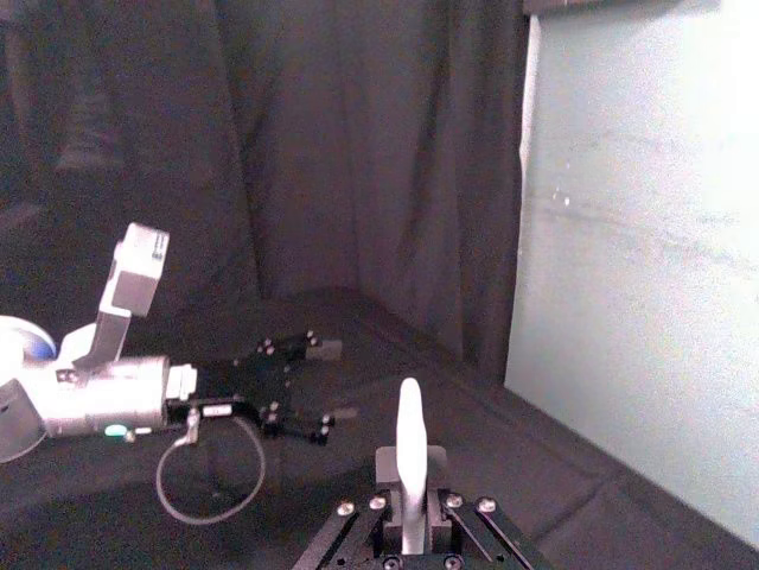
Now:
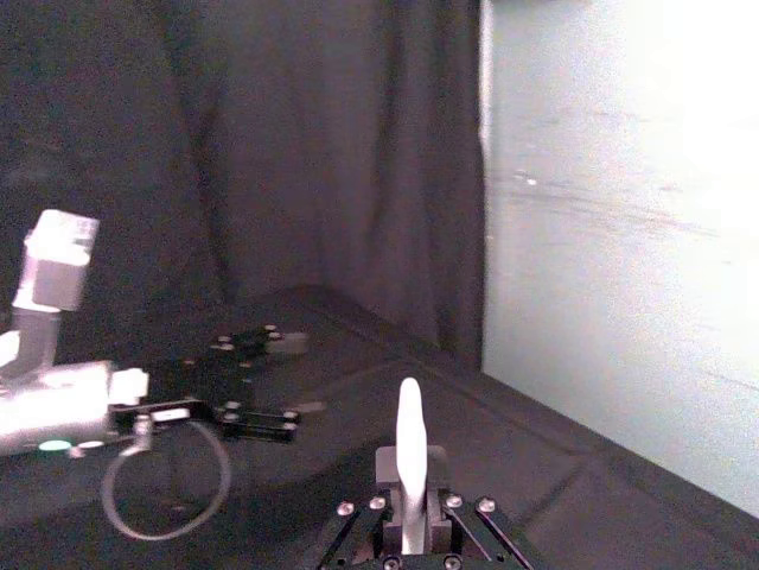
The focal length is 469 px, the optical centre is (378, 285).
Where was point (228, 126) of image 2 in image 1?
[276, 130]
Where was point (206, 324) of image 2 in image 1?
[245, 322]
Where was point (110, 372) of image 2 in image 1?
[167, 367]
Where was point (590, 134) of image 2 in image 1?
[630, 159]
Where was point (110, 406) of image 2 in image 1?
[167, 400]
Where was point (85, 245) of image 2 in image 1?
[161, 259]
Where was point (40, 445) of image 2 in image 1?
[104, 430]
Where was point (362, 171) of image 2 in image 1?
[401, 180]
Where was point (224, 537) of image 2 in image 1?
[256, 525]
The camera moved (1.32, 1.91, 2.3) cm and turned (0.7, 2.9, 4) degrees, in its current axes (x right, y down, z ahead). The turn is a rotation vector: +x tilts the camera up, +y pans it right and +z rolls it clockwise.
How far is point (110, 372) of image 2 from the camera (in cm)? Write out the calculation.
Same point in image 1: (167, 367)
Lens distortion: small
Corrected for the turn = (167, 367) rotated by (-0.7, -2.9, -4) degrees = (144, 391)
Disparity in x = 144 − 110 = 34 px
Pixels from centre = 144 − 378 = -234 px
Depth = (focal length × move right − pixels from centre × move ahead) / disparity = (469 × 1.32 − (-234) × 2.3) / 34 = (619.08 − (-538.2)) / 34 = 1157.28 / 34 = 34.0 cm
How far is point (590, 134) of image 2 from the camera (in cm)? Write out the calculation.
Same point in image 1: (630, 159)
Lens distortion: small
Corrected for the turn = (630, 159) rotated by (-0.7, -2.9, -4) degrees = (591, 152)
Disparity in y = 152 − 134 = 18 px
Pixels from centre = 152 − 285 = -133 px
Depth = (focal length × move down − pixels from centre × move ahead) / disparity = (469 × 1.91 − (-133) × 2.3) / 18 = (895.79 − (-305.9)) / 18 = 1201.69 / 18 = 66.8 cm
